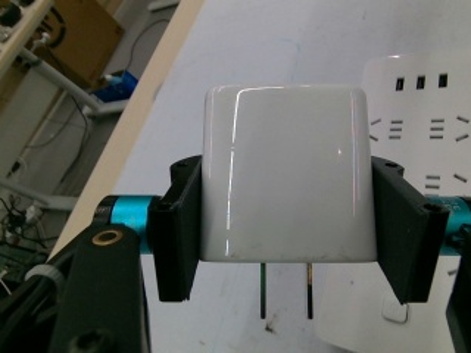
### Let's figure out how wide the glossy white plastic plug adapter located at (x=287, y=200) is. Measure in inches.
about 1.8 in

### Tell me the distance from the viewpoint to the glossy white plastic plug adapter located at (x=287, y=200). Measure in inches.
about 3.4 in

